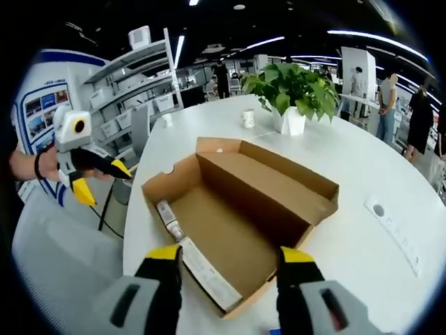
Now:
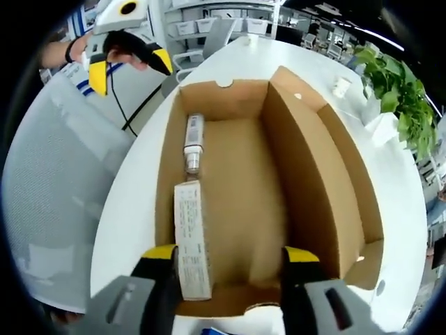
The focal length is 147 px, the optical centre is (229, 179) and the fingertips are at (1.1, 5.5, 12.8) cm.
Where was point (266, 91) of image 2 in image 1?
[198, 161]
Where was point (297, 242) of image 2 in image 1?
[280, 239]
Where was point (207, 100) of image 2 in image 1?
[163, 188]
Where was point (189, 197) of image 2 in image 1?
[188, 247]
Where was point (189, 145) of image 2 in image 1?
[169, 223]
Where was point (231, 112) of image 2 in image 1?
[183, 188]
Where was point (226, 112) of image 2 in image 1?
[180, 190]
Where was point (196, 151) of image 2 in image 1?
[176, 224]
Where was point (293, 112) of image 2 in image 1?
[221, 165]
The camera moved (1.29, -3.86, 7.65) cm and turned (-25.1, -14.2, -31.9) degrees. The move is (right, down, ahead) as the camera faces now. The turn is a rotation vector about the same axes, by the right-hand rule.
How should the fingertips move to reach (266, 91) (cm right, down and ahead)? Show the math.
Match in image 1: (198, 161)
Lens distortion: too large to triangulate
Depth by eye ≈ 21.9 cm
Right of the camera ≈ 6.5 cm
Down from the camera ≈ -15.5 cm
Offset = (right, down, depth) - fingertips = (6.5, -15.5, 21.9) - (1.1, 5.5, 12.8) = (5.4, -21.0, 9.1) cm
Between the fingers? no
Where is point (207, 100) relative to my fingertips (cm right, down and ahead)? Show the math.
Match in image 1: (163, 188)
Lens distortion: too large to triangulate
Depth by eye ≈ 22.9 cm
Right of the camera ≈ -3.9 cm
Down from the camera ≈ -13.8 cm
Offset = (right, down, depth) - fingertips = (-3.9, -13.8, 22.9) - (1.1, 5.5, 12.8) = (-5.0, -19.3, 10.1) cm
Between the fingers? no
